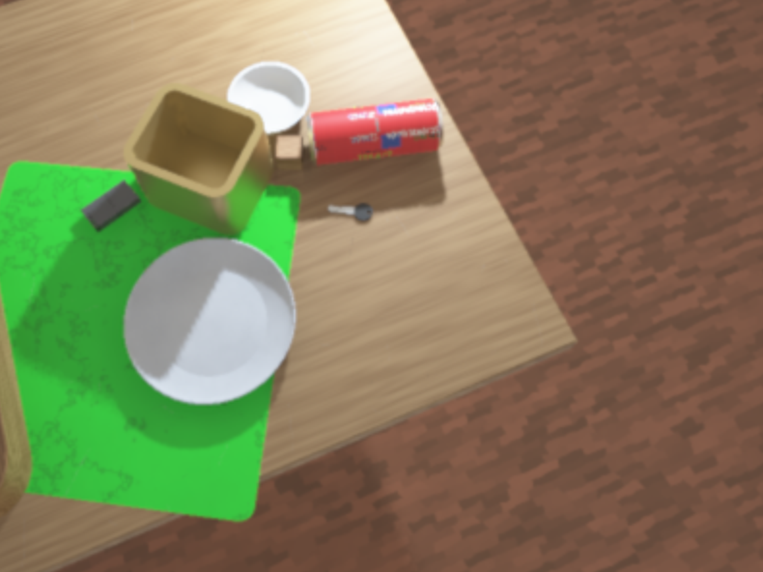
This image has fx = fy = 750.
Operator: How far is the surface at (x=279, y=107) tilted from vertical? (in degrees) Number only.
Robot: 89
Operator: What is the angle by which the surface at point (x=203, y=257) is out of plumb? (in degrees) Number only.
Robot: 66
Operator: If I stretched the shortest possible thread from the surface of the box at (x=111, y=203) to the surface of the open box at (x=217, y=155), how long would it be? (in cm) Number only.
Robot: 0.7
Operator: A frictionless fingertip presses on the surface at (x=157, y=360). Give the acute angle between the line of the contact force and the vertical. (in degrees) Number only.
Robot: 21
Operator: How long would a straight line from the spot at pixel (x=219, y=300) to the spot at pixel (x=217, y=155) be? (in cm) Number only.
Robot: 15.7
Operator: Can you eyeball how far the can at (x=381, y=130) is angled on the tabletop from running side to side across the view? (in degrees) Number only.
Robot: 8
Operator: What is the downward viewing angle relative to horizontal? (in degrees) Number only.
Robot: 71
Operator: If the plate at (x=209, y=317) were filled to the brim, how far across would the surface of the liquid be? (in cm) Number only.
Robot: 15.9
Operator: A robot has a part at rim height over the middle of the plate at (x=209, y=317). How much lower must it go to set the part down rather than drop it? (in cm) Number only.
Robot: 1.6
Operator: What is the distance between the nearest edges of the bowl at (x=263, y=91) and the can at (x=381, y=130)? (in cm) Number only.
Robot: 0.8
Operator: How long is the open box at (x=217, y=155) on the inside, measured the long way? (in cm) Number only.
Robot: 9.7
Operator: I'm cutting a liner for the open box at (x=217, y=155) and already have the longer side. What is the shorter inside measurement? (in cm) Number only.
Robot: 8.1
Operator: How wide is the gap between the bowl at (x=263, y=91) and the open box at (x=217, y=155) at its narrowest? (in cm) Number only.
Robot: 1.1
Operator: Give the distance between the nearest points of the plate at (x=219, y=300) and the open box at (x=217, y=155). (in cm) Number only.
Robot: 1.1
